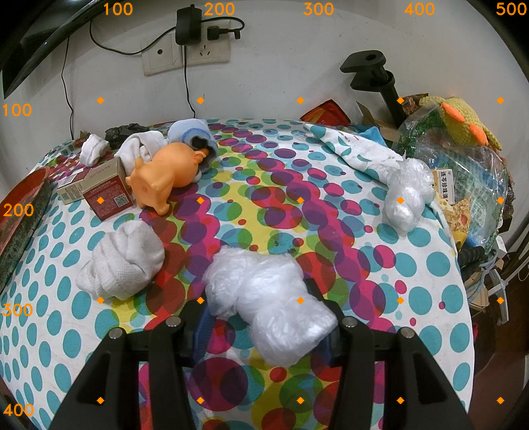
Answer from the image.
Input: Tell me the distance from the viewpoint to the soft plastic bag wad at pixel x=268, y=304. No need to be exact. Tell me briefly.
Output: Roughly 8cm.
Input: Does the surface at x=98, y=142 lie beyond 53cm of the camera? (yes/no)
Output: no
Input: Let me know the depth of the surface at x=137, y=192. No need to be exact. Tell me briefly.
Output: Depth: 16cm.
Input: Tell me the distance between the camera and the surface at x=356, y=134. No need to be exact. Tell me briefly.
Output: I'd say 28cm.
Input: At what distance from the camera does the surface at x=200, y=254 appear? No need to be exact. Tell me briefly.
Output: Maybe 14cm.
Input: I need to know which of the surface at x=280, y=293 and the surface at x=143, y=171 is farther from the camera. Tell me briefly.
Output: I think the surface at x=143, y=171.
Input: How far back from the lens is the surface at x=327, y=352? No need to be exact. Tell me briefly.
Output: 6cm or so.
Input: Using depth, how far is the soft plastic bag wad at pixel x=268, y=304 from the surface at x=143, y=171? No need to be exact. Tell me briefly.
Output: About 14cm, straight-line.
